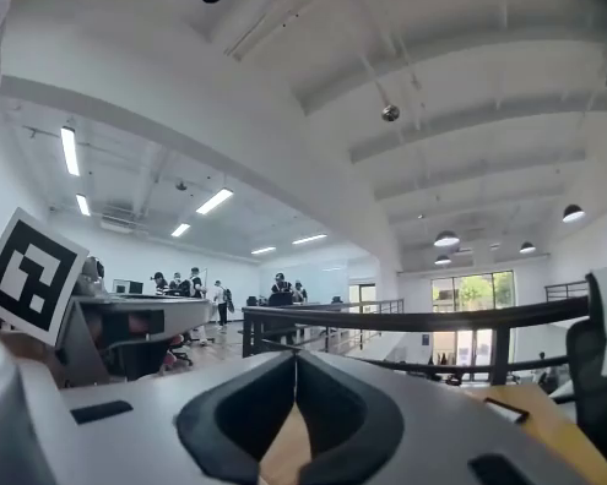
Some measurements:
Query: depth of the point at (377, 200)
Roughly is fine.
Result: Roughly 421 cm.
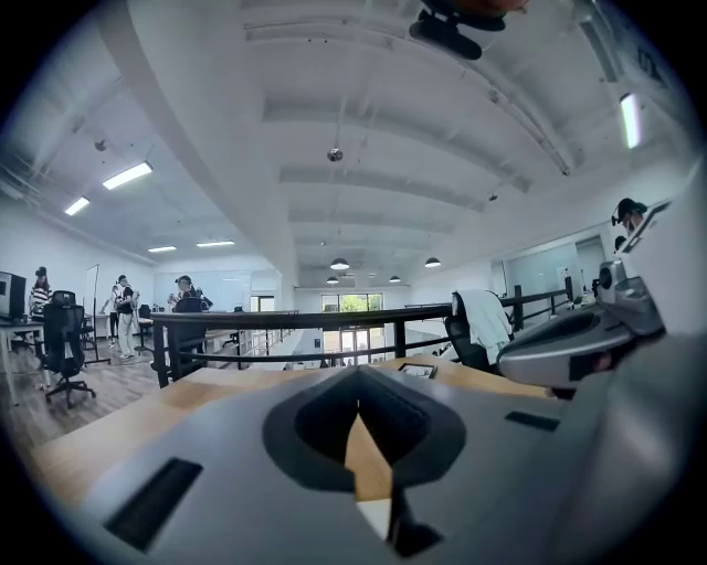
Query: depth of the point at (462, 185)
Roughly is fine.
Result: Roughly 315 cm.
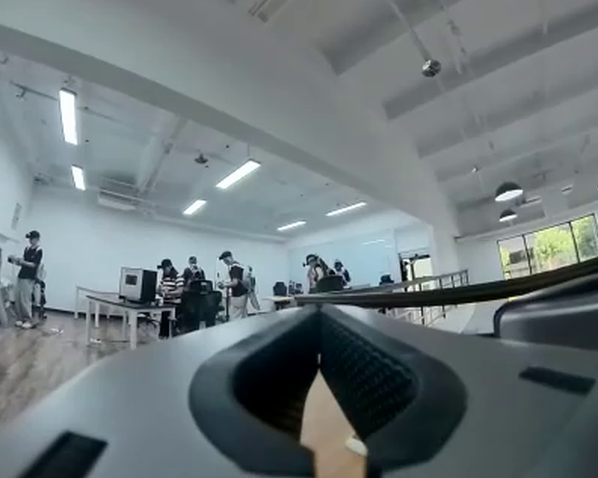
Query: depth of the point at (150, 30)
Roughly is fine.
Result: Roughly 88 cm.
